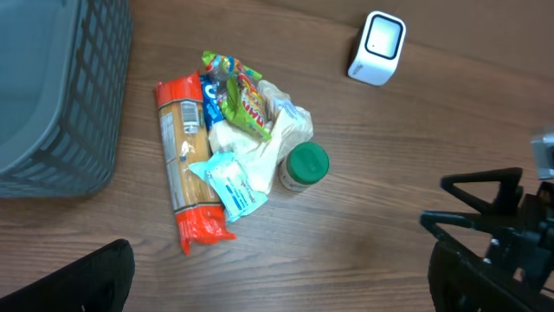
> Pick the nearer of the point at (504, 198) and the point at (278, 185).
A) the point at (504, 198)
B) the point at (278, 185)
A) the point at (504, 198)
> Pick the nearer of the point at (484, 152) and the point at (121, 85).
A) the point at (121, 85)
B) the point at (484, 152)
A) the point at (121, 85)
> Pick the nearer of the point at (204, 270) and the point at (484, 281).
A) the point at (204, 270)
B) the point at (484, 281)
B) the point at (484, 281)
